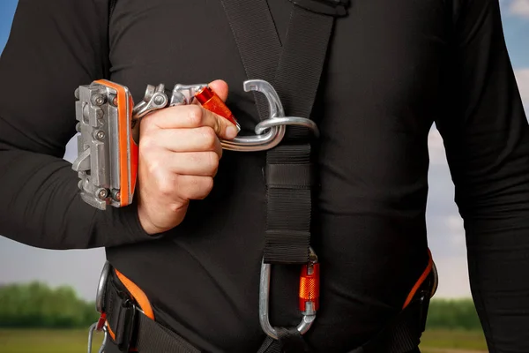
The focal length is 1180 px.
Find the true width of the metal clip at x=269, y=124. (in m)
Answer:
Roughly 0.081 metres
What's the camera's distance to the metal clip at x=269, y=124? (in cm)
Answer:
Roughly 109.9 centimetres
